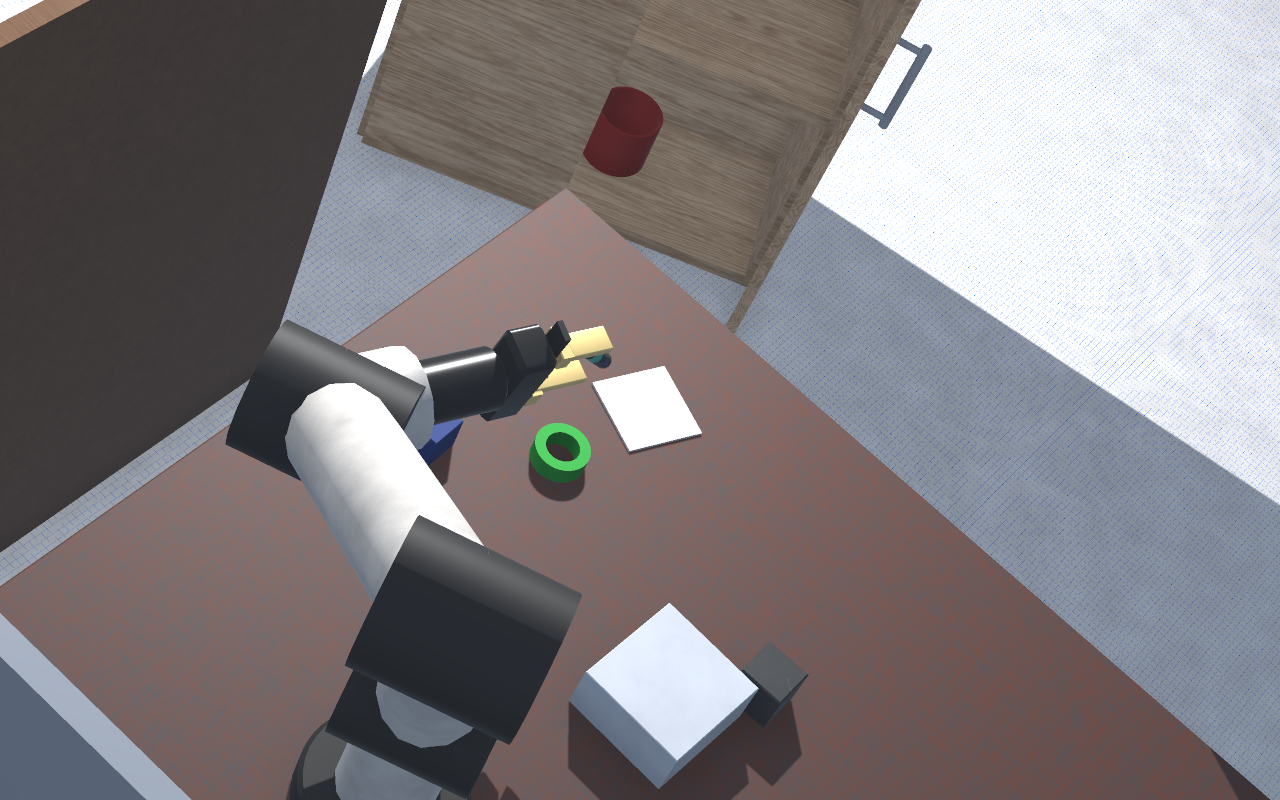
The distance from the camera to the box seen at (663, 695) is 7 feet.
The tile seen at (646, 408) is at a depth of 8 feet.
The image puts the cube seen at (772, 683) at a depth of 7 feet.
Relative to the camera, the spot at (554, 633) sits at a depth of 5 feet.
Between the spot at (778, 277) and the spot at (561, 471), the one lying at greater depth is the spot at (778, 277).
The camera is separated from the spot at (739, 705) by 7 feet.
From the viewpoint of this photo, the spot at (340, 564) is 7 feet away.
